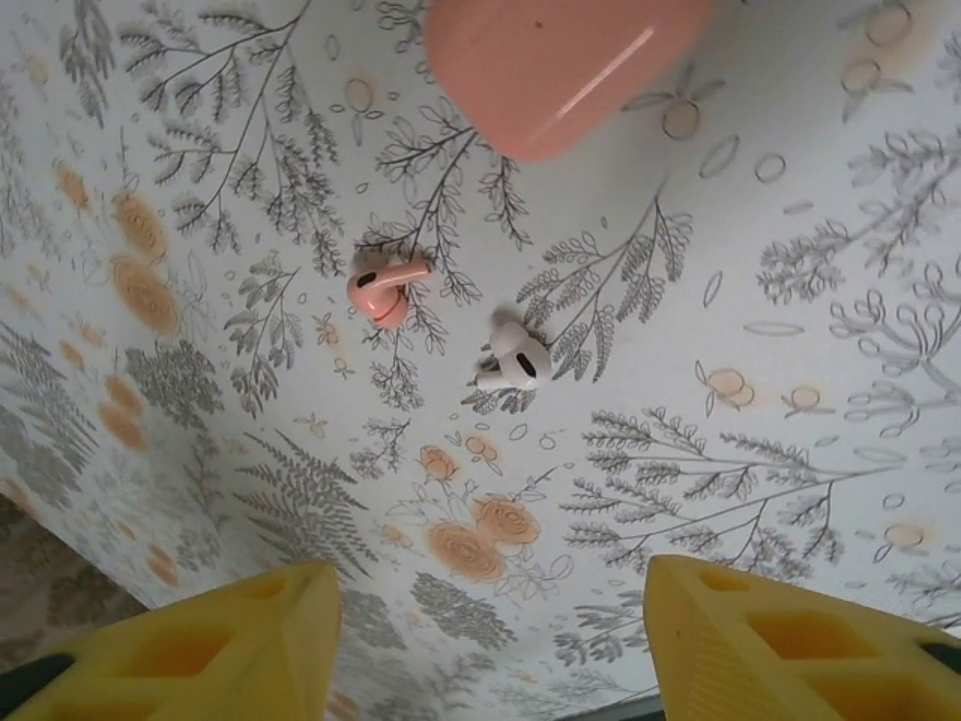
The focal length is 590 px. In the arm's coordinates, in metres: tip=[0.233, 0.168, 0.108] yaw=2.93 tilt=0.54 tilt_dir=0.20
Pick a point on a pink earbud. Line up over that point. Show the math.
Pink earbud: pixel (376, 292)
Spot straight below the gripper: (655, 299)
Offset right in the picture ≈ -0.085 m
Offset up in the picture ≈ -0.011 m
Picture right, in the arm's axes = (cos(yaw), sin(yaw)) = (cos(2.93), sin(2.93)) = (-0.978, 0.210)
Picture up, in the arm's axes = (-sin(yaw), cos(yaw)) = (-0.210, -0.978)
Move = offset right × picture right + offset up × picture up = -0.085 × (-0.978, 0.210) + (-0.011) × (-0.210, -0.978) = (0.085, -0.007) m
Target = tip + move = (0.233, 0.168) + (0.085, -0.007) = (0.318, 0.161) m
Distance to move = √(0.085² + (-0.007)²) = 0.085 m
Already lined up (within 0.02 m)? 0.085 ≥ 0.02, so no
